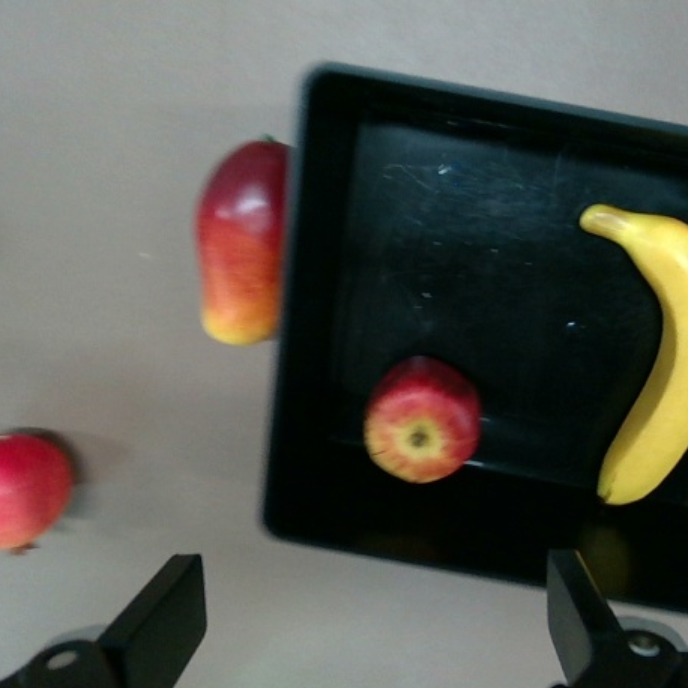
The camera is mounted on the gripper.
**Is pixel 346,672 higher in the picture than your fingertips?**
no

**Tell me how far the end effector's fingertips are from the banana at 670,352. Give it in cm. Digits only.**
24.6

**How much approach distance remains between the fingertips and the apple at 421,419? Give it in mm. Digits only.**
165

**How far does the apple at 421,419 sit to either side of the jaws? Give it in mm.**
right by 13

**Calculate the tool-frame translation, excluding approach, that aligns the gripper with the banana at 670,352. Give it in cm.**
right by 16.0, up by 4.2

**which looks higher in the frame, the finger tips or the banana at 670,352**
the banana at 670,352

